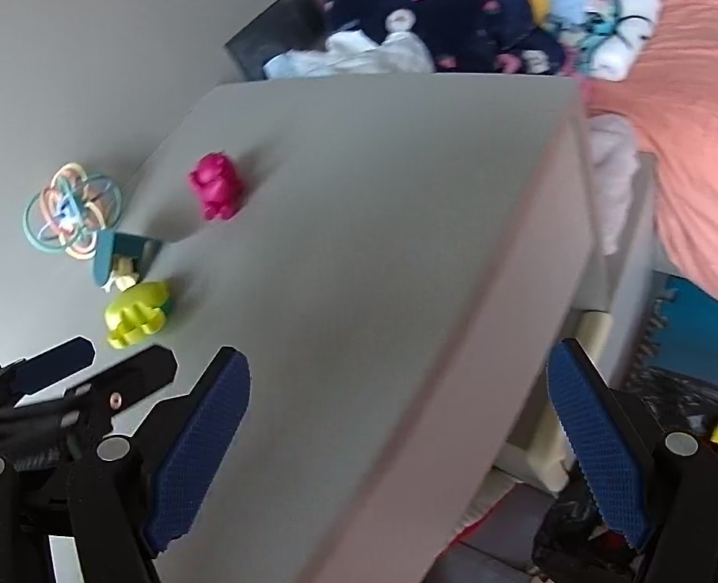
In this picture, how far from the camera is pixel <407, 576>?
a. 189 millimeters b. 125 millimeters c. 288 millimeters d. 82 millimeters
c. 288 millimeters
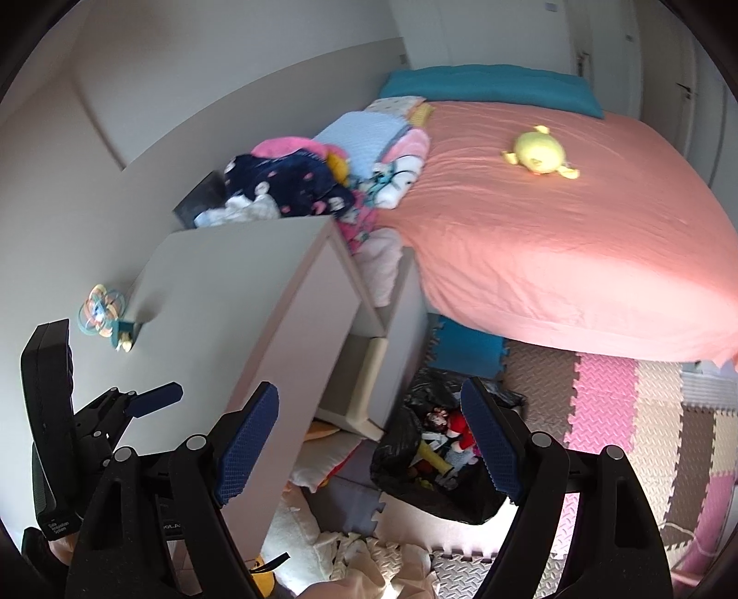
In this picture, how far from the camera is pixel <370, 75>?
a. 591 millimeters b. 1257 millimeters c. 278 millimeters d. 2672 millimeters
b. 1257 millimeters
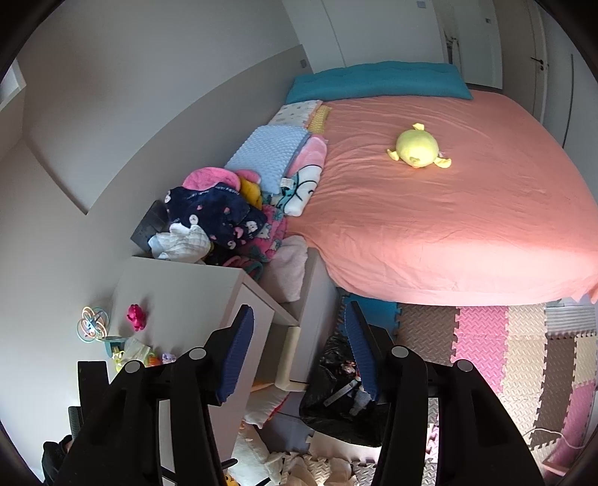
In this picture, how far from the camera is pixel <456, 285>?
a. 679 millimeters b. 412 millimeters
a. 679 millimeters
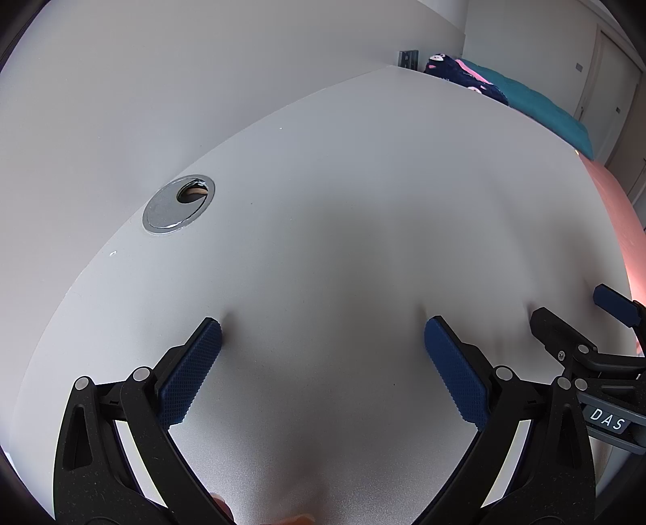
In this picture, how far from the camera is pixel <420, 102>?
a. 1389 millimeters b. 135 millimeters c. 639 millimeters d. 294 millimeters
d. 294 millimeters
